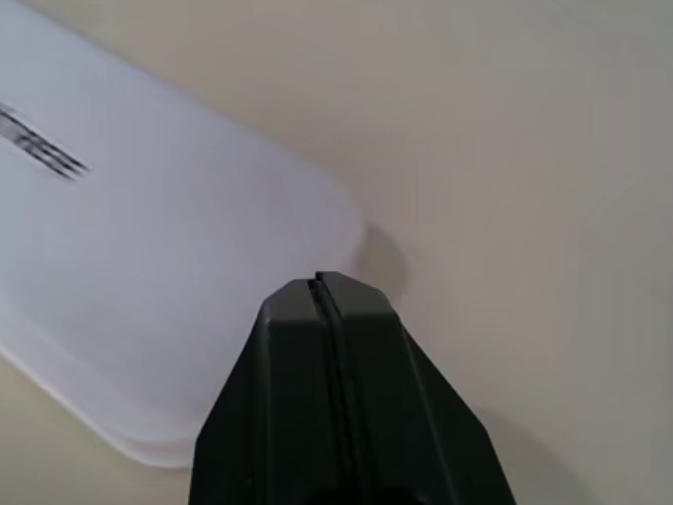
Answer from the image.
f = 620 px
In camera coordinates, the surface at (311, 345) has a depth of 7.0 cm.
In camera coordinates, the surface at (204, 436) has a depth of 6.4 cm.
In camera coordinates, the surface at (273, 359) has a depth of 6.7 cm.
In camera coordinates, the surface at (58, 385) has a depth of 11.5 cm.
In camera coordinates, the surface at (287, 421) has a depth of 6.2 cm.
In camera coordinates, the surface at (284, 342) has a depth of 7.0 cm.
